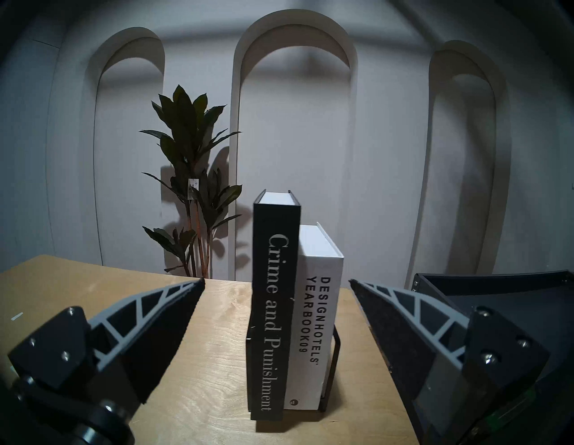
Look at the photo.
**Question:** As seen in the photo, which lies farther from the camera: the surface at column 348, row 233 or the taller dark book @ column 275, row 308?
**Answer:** The surface at column 348, row 233 is farther.

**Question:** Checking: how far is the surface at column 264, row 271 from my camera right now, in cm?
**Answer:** Roughly 19.1 centimetres from the viewpoint.

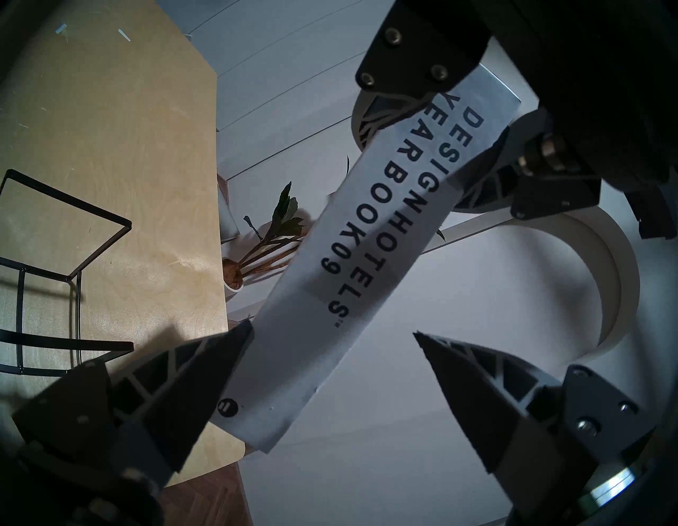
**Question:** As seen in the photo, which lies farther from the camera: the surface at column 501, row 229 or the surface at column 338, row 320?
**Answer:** The surface at column 501, row 229 is farther.

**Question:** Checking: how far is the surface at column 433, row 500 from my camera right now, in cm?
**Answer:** Roughly 88.0 centimetres from the viewpoint.

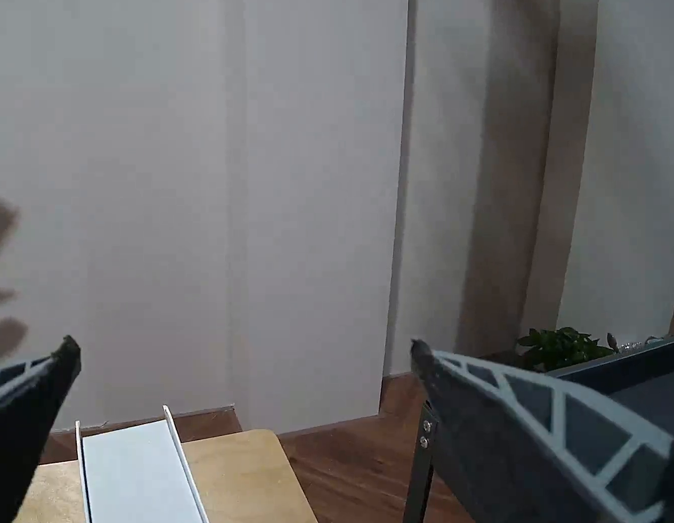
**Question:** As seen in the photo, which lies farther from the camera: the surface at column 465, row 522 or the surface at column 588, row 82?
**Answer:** The surface at column 588, row 82 is farther.

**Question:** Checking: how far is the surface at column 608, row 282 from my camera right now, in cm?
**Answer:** Roughly 212.0 centimetres from the viewpoint.

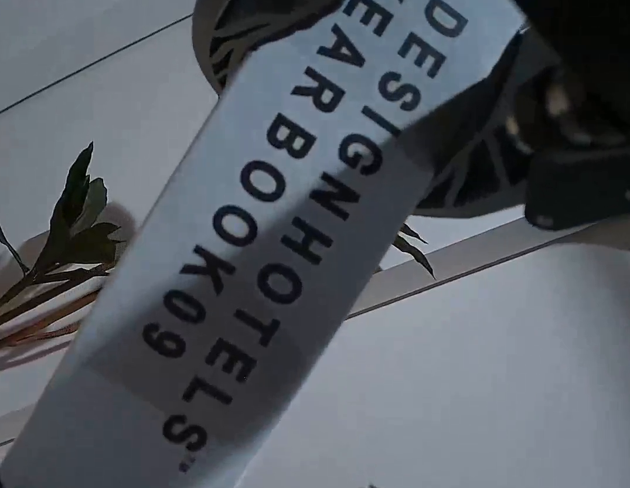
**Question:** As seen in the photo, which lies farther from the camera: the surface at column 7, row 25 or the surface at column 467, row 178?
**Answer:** The surface at column 7, row 25 is farther.

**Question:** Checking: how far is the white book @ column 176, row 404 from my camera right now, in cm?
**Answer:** Roughly 11.2 centimetres from the viewpoint.

